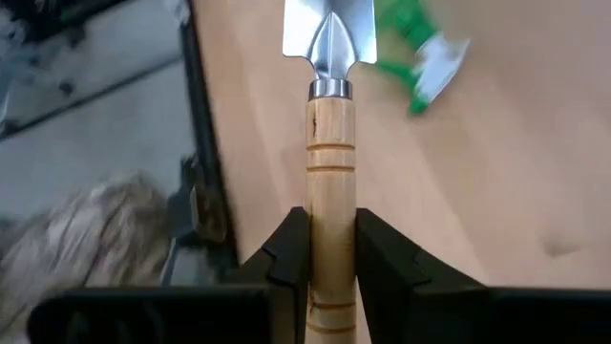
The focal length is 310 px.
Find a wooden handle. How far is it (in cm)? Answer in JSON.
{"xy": [331, 180], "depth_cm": 9.7}
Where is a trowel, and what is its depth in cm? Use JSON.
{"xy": [329, 25], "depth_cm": 10.9}
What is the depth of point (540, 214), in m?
0.239
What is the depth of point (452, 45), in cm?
30.0
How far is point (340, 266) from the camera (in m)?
0.093
